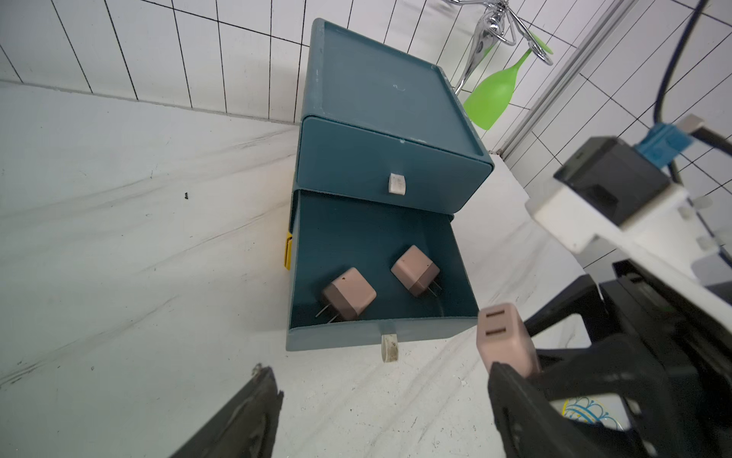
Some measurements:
### Calculate the distance from the point at x=472, y=440 to the point at x=585, y=283. Use millimeters.
about 253 mm

### depth from camera for the point at x=472, y=440
Use millimeters.
about 315 mm

### Say the depth of the point at x=492, y=215. Use millimeters.
about 615 mm

### What is the distance between the camera and the point at x=82, y=315, in millimeters?
about 252 mm

### Please give distance of the point at x=173, y=263 from the point at x=82, y=315. Use millimeters.
about 82 mm

### Estimate, in the real 3D scene, the distance from the point at x=426, y=261 to the point at x=492, y=215. Use millimeters.
about 372 mm

### Give me the range from the camera to the point at x=585, y=283. Use millimeters.
about 174 mm

### Which would the camera see as farther away: the point at x=173, y=263 or the point at x=421, y=345?
the point at x=421, y=345

